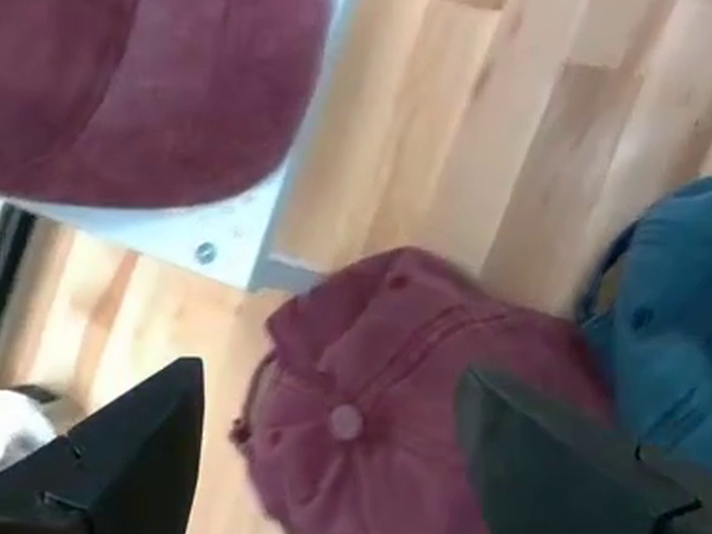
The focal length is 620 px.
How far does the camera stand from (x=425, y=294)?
305mm

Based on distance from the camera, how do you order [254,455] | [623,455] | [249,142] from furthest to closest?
[254,455], [249,142], [623,455]

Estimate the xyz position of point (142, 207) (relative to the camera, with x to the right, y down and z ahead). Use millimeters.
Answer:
(-95, -27, 266)

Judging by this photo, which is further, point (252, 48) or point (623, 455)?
point (252, 48)

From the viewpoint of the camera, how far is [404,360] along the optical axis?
291 millimetres

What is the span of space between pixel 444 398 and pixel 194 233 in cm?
13.4

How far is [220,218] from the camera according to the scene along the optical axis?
269 millimetres

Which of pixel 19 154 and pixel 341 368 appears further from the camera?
pixel 341 368

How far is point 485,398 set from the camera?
92mm

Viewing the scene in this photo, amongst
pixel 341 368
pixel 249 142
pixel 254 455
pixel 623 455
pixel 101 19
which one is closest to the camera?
pixel 623 455

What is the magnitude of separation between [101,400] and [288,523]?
189mm

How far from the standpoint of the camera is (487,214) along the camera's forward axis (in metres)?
0.39

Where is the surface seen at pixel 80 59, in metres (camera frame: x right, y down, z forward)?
(-0.102, -0.077, 0.219)

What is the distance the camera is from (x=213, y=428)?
405 millimetres

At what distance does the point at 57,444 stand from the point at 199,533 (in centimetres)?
37.5

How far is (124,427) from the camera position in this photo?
73 millimetres

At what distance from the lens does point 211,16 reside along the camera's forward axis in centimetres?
23.3

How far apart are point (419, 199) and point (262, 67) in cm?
17.6

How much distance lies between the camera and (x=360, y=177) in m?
0.40

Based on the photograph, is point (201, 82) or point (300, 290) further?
point (300, 290)

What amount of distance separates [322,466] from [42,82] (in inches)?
8.30

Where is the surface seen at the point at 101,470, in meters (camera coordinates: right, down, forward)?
(-0.027, 0.022, 0.062)
